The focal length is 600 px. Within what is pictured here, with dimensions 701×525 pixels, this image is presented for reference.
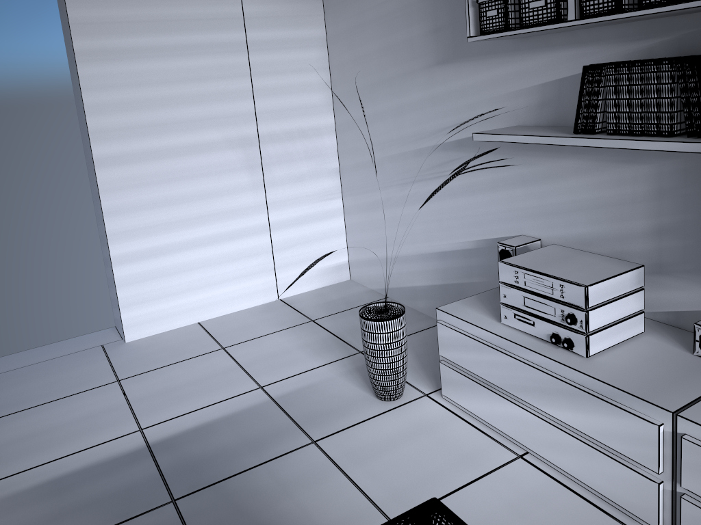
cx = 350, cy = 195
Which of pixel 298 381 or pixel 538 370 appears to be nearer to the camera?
pixel 538 370

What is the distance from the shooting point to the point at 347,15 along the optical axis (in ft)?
13.2

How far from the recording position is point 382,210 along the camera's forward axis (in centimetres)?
407

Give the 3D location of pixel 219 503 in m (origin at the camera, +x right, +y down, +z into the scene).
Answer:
(-0.49, 1.16, 2.26)

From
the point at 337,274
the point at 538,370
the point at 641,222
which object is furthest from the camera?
the point at 337,274

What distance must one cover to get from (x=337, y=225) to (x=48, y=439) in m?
2.34

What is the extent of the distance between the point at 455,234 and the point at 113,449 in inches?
79.8

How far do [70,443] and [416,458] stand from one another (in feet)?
5.19

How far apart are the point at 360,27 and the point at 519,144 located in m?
1.52

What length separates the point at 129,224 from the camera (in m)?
3.77

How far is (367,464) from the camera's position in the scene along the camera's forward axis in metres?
2.41

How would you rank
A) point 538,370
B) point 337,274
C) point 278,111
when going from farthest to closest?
point 337,274 → point 278,111 → point 538,370

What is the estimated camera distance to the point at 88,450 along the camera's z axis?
2692 mm

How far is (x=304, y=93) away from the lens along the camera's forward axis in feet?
14.0

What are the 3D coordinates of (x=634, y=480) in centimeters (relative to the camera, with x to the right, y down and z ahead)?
(91, 91, 193)

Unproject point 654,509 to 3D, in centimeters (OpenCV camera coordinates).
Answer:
(95, 98, 188)

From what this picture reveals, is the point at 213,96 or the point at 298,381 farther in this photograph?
the point at 213,96

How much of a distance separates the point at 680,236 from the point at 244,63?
282 centimetres

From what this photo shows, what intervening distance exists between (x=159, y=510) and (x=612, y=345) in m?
1.79

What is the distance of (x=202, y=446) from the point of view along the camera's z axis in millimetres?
2641

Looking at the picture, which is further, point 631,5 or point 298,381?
point 298,381

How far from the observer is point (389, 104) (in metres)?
3.77

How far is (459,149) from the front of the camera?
3.27 metres
